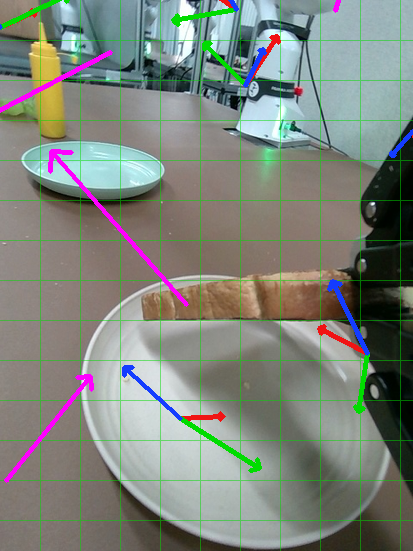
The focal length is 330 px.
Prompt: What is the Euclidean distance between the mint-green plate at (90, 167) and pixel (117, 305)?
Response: 0.322 m

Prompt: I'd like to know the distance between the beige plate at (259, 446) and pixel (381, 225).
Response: 0.154 m

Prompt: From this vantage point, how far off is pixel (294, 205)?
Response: 0.561 m

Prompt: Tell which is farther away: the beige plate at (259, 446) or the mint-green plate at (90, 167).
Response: the mint-green plate

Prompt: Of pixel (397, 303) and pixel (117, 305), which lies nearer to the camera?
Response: pixel (397, 303)

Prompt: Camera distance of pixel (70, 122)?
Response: 0.780 m

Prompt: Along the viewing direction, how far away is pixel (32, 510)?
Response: 0.166 m

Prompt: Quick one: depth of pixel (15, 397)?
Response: 0.212 m

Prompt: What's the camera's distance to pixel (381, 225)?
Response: 0.108 m

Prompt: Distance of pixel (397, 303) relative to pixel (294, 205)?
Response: 0.454 m

